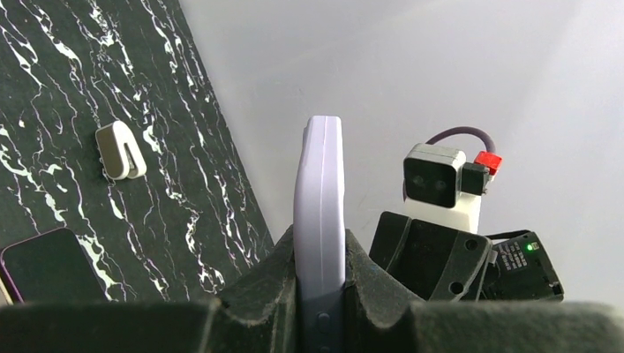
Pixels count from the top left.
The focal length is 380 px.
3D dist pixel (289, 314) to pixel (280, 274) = 0.6 inches.
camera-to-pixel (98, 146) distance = 17.3 inches.
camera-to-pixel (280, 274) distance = 3.7 inches.
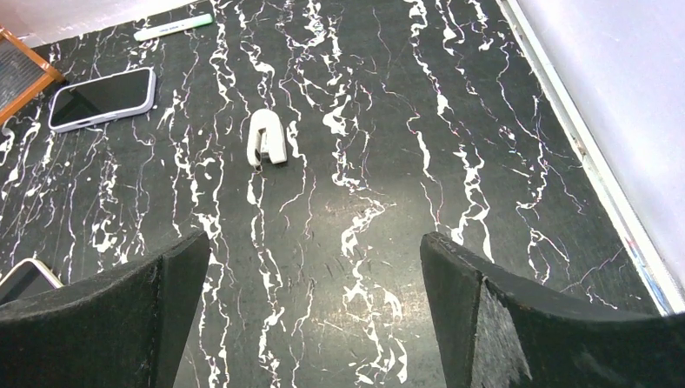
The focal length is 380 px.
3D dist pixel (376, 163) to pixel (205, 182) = 7.9 inches.
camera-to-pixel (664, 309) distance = 12.6 inches.
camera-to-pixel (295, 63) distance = 19.6 inches.
